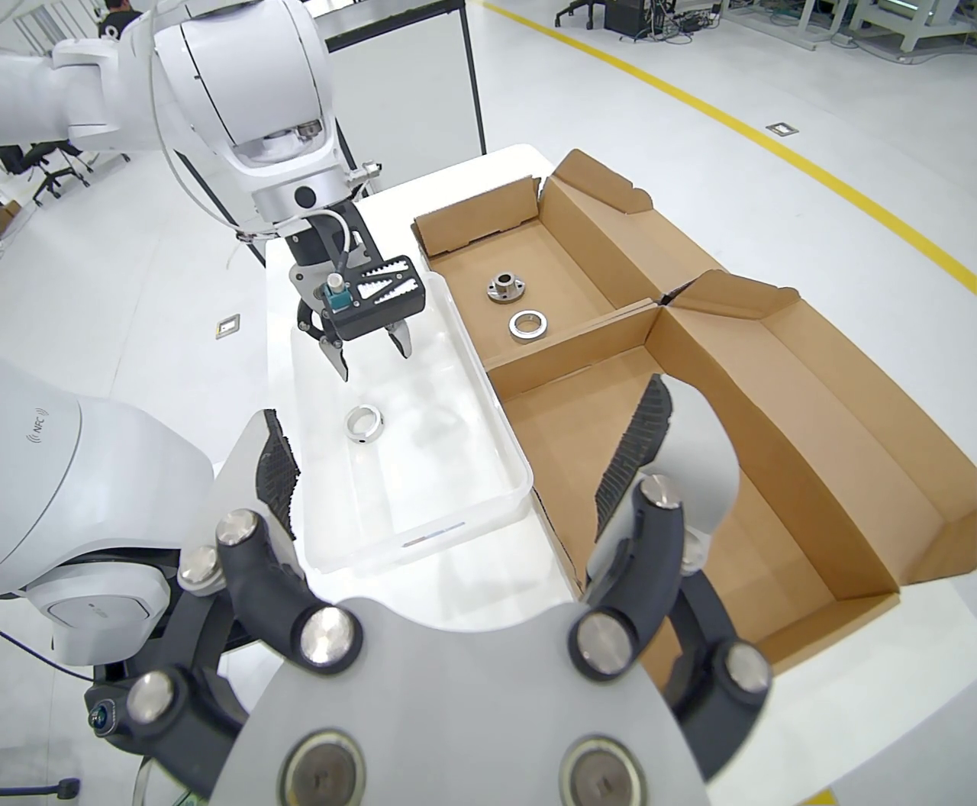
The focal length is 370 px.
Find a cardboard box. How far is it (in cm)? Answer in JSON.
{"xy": [856, 502], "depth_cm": 26.9}
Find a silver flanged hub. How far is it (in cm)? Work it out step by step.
Pixel: (507, 286)
Edges: (487, 288), (524, 288)
Size in the image = 524 - 487 = 37 px
Real size ≈ 5.4 cm
Distance = focal length * real size / size in the image = 370 * 5.4 / 37 = 54.0 cm
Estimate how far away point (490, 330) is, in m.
0.509
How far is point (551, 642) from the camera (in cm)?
5.8
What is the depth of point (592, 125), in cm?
211.9
